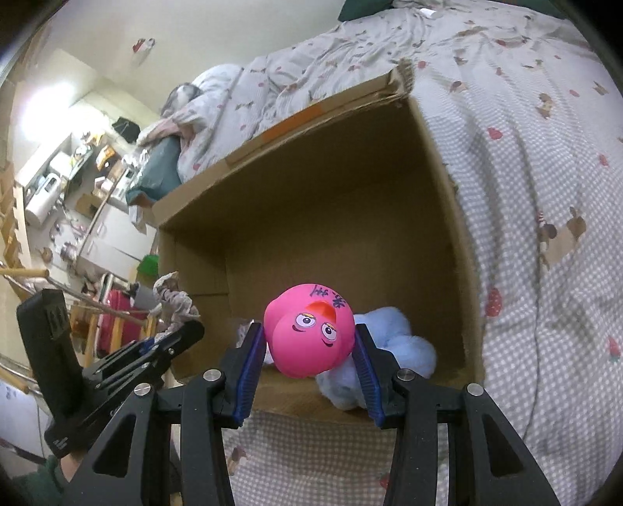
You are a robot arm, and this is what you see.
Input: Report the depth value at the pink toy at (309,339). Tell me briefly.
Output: I'd estimate 8.3 cm.
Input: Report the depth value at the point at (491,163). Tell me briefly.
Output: I'd estimate 17.8 cm.
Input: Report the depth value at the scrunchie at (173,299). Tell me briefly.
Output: I'd estimate 17.2 cm.
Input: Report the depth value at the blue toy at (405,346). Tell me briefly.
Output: I'd estimate 14.9 cm.
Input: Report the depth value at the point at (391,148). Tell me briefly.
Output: I'd estimate 15.8 cm.
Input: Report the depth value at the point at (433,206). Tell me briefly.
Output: I'd estimate 18.6 cm.
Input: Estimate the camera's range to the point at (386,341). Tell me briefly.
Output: Depth: 15.5 cm.
